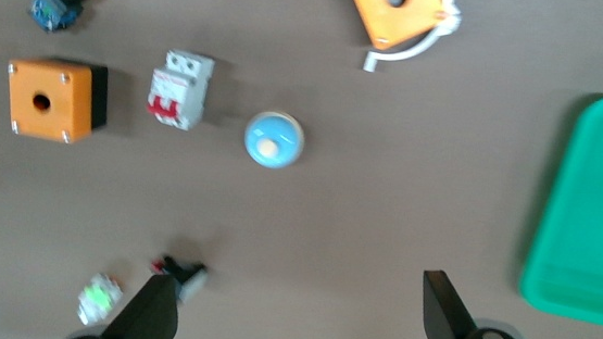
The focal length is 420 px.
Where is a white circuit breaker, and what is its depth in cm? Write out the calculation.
Pixel: (180, 84)
Edges: (170, 124), (188, 52)
Apparent size = sqrt((188 - 170)^2 + (124 - 52)^2) = 74 px
Real size ≈ 7.9 cm
Depth = focal length * real size / apparent size = 420 * 7.9 / 74 = 44.8 cm
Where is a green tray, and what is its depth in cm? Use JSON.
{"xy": [599, 266], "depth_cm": 49.4}
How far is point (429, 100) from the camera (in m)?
0.466
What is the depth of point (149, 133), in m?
0.513
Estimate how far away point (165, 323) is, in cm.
13.9
